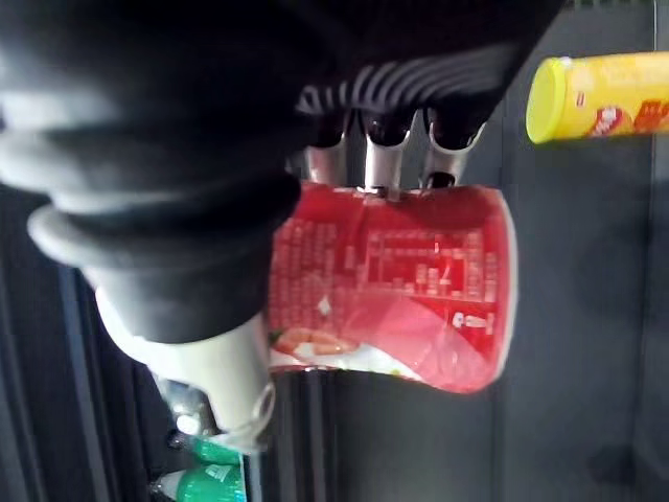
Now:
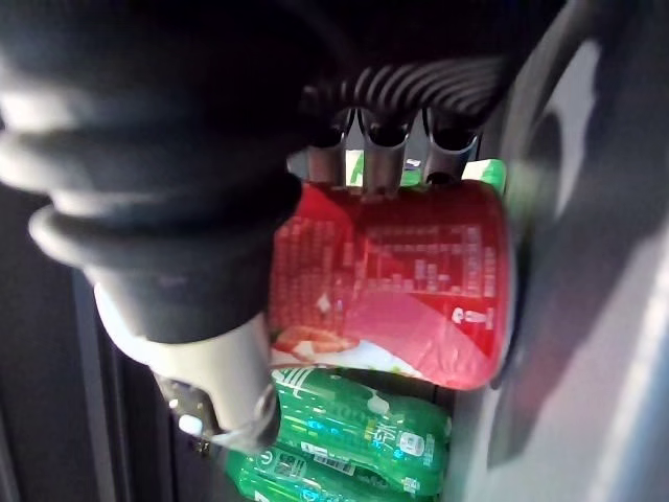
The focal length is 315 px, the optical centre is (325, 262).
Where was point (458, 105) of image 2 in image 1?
on the gripper
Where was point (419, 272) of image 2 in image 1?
moved
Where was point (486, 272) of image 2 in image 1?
moved
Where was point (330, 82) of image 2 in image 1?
on the gripper
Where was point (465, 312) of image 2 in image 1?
moved
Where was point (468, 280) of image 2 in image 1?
moved
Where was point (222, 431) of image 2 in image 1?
on the gripper
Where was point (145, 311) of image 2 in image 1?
on the gripper
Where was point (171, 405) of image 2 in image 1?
on the gripper
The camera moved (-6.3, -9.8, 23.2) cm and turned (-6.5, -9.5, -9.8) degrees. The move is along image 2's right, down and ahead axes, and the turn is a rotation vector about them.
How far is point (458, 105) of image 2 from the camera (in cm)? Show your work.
In image 1: it moves with the camera, so can't triangulate
Depth by eye ≈ 7.2 cm
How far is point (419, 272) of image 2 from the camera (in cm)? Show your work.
In image 1: it moved, so can't triangulate
Depth by eye ≈ 8.6 cm
